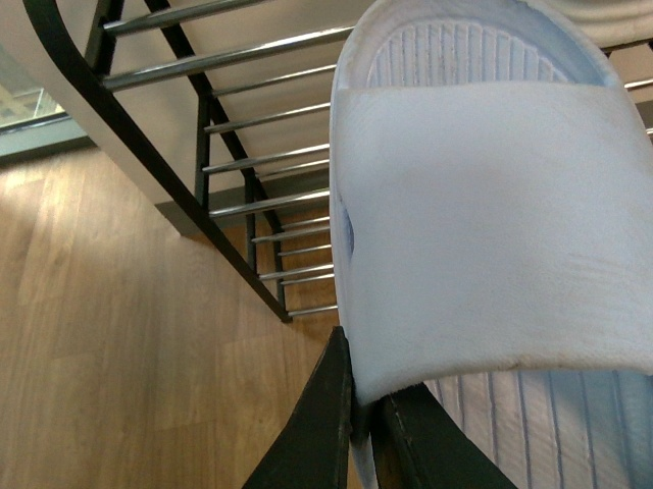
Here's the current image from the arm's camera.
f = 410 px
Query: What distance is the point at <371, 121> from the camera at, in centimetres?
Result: 9.9 cm.
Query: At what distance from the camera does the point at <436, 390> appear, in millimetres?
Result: 113 mm from the camera.
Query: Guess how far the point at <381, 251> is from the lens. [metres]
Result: Close to 0.081 m.
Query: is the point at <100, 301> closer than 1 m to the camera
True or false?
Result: True
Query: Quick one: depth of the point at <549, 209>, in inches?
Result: The point at <549, 209> sits about 3.1 in away.
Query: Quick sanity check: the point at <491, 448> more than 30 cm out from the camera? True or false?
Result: False
